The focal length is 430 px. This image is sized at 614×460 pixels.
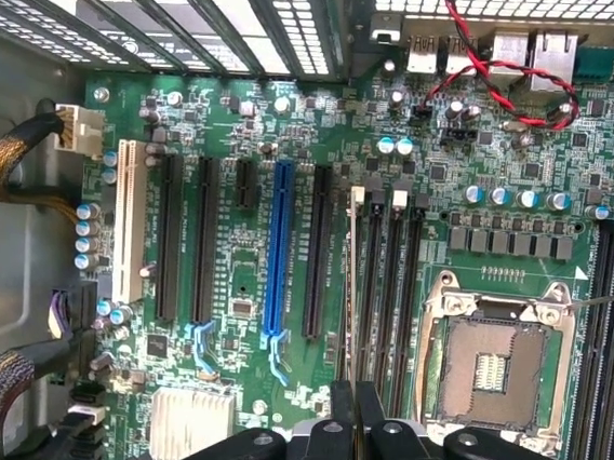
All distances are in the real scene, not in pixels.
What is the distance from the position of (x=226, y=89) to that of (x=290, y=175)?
2.37 inches

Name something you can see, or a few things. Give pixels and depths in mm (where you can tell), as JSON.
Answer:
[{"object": "open CPU socket", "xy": [493, 365], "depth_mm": 220}, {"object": "ram", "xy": [351, 296]}]

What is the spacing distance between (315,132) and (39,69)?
143 mm

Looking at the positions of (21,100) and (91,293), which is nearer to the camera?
(21,100)

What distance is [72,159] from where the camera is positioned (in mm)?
241

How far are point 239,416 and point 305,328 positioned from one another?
6.8 cm

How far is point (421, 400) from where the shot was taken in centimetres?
22.5

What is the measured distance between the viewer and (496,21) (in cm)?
17.5

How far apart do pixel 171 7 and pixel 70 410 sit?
224 millimetres

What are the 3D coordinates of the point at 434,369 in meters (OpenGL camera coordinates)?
(0.068, -0.075, -0.223)

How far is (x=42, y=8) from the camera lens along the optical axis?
16.1 centimetres

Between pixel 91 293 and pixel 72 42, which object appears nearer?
pixel 72 42

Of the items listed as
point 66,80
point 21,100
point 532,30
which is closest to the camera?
point 532,30

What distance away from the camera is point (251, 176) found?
8.79 inches

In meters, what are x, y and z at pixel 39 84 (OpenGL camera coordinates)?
(-0.135, 0.074, -0.218)

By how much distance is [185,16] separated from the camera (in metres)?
0.159

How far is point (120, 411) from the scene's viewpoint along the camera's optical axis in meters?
0.251

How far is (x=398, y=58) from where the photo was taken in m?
0.214
